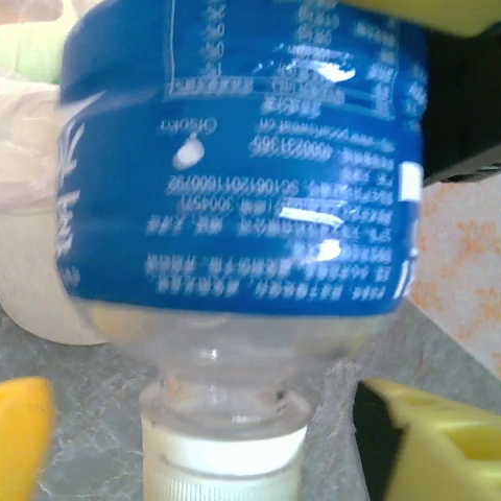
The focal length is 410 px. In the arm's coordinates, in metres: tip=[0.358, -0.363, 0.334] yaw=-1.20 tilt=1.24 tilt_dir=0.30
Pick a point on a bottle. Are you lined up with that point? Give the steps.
Bottle: at (239, 168)
Going straight down, the gripper lands at: (197, 403)
Error right in the picture ≈ -0.002 m
Error up in the picture ≈ 0.018 m
Picture right, in the arm's axes = (cos(yaw), sin(yaw)) = (cos(-1.20), sin(-1.20)) = (0.362, -0.932)
Picture up, in the arm's axes = (-sin(yaw), cos(yaw)) = (0.932, 0.362)
Move = error right * picture right + error up * picture up = -0.002 * (0.362, -0.932) + 0.018 * (0.932, 0.362) = (0.016, 0.008) m
Target = tip + move = (0.358, -0.363) + (0.016, 0.008) = (0.374, -0.355) m
Length of the move = sqrt(0.016^2 + 0.008^2) = 0.018 m
Lined up (within 0.02 m)? 0.018 < 0.02, so yes
